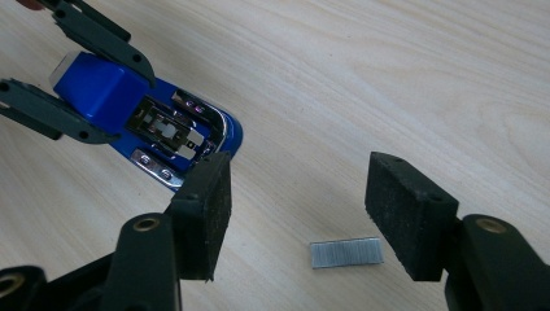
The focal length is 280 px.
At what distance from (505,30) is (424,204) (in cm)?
16.6

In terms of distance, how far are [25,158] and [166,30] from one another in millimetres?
139

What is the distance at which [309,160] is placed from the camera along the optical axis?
16.6 centimetres

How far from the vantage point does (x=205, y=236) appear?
0.070 m

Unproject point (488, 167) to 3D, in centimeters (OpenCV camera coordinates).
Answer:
(11.4, 0.7, 14.9)

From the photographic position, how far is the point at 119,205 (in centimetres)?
18.0

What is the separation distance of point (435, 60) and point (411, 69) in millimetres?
15

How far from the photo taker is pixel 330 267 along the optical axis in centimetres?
14.9

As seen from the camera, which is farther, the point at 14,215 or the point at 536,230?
the point at 14,215

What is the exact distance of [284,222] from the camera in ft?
0.523

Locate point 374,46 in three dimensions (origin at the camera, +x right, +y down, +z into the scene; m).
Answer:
(0.063, -0.069, 0.178)

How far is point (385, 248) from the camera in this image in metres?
0.147

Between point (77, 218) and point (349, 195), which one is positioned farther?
point (77, 218)

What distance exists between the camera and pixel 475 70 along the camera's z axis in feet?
0.535

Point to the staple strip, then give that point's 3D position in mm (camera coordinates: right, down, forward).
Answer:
(346, 253), at (37, 50, 143)

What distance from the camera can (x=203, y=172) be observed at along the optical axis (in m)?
0.082

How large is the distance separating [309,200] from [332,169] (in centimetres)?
2.2
